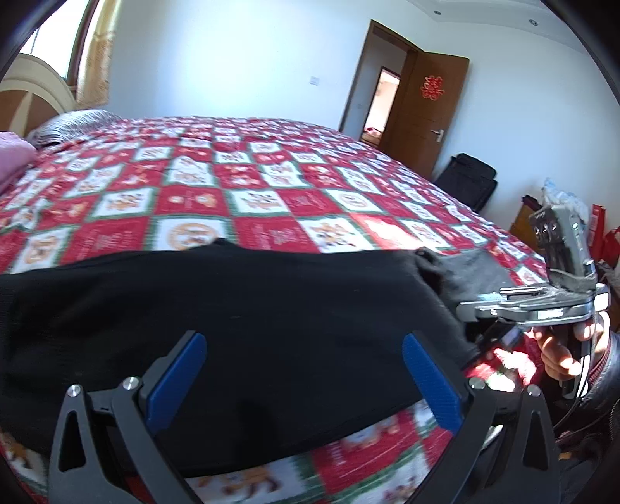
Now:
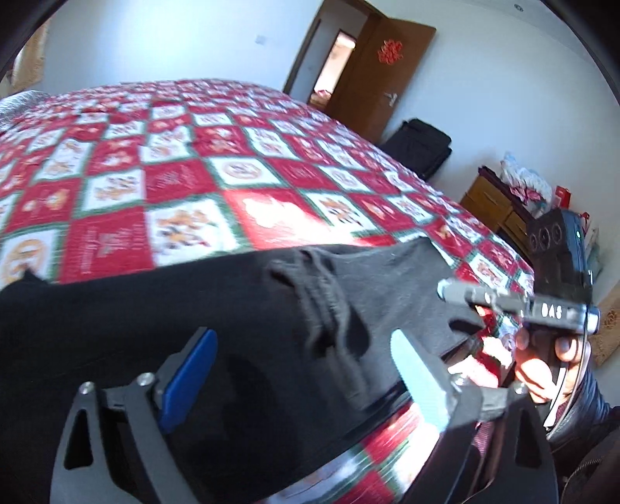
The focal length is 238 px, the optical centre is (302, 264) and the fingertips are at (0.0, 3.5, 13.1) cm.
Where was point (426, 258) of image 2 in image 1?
[487, 262]
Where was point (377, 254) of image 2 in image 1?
[457, 258]
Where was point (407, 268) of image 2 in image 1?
[476, 267]
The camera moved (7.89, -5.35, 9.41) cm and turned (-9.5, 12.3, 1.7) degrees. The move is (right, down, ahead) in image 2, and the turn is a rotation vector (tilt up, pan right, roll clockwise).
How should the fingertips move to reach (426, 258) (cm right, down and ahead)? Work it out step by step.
In image 1: (487, 262)
Lens distortion: significant, but it mostly cancels in the depth
With the camera's turn undone = (487, 262) rotated by (9.5, -12.3, -1.7) degrees = (417, 221)
Parallax in y = 221 - 258 = -37 px
Pixels from centre = 221 - 264 = -43 px
Depth = (focal length × move down - pixels from centre × move ahead) / parallax = (238 × (-5.35) - (-43) × 9.41) / (-37) = (-1273.3 - (-404.63)) / (-37) = -868.67 / (-37) = 23.5 cm
Right of the camera ≈ 13.6 cm
Down from the camera ≈ -0.6 cm
From the fingertips = (right, down, depth) - fingertips = (13.6, -0.6, 23.5) - (0.0, 3.5, 13.1) = (13.6, -4.1, 10.4) cm
Between the fingers? no
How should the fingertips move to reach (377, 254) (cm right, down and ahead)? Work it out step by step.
In image 1: (457, 258)
Lens distortion: significant, but it mostly cancels in the depth
With the camera's turn undone = (457, 258) rotated by (9.5, -12.3, -1.7) degrees = (394, 217)
Parallax in y = 217 - 254 = -37 px
Pixels from centre = 217 - 264 = -47 px
Depth = (focal length × move down - pixels from centre × move ahead) / parallax = (238 × (-5.35) - (-47) × 9.41) / (-37) = (-1273.3 - (-442.27)) / (-37) = -831.03 / (-37) = 22.5 cm
Right of the camera ≈ 7.3 cm
Down from the camera ≈ -1.0 cm
From the fingertips = (right, down, depth) - fingertips = (7.3, -1.0, 22.5) - (0.0, 3.5, 13.1) = (7.3, -4.5, 9.4) cm
Between the fingers? no
